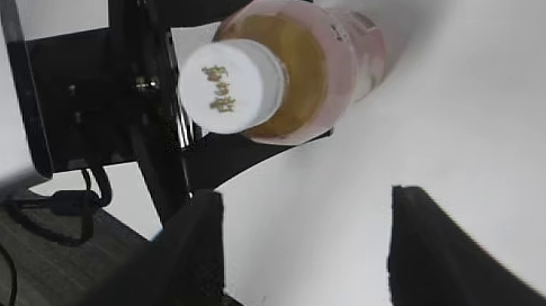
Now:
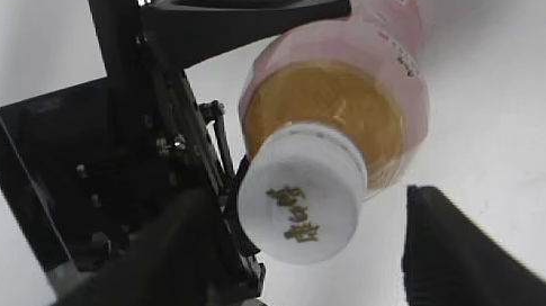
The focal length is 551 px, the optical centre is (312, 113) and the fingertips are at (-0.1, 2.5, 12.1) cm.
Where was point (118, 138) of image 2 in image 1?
[106, 69]
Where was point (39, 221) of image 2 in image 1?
[36, 125]
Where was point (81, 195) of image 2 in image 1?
[66, 112]
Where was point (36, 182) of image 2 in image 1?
[37, 92]
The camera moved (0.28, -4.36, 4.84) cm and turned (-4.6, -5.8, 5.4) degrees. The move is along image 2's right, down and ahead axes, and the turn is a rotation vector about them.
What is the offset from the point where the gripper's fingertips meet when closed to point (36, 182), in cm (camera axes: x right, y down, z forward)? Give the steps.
In image 1: (37, 92)
Lens distortion: small
With the camera's turn undone = (37, 92) rotated by (4.6, 5.8, -5.4) degrees = (100, 72)
Parallax in y = 72 - 182 = -110 px
Pixels from centre = 72 - 113 = -41 px
Depth = (focal length · move down - pixels from centre · move ahead) / parallax = (551 · (-4.36) - (-41) · 4.84) / (-110) = (-2402.36 - (-198.44)) / (-110) = -2203.92 / (-110) = 20.0 cm
Right of the camera = (x - centre x) · depth / focal length = (36 - 312) · 20.0 / 551 = -10.0 cm
Down from the camera = (y - centre y) · depth / focal length = (182 - 113) · 20.0 / 551 = 2.5 cm
From the fingertips = (right, down, depth) - fingertips = (-10.0, 2.5, 20.0) - (-0.1, 2.5, 12.1) = (-9.9, 0.0, 7.9) cm
Would closing now pinch that exact spot? no
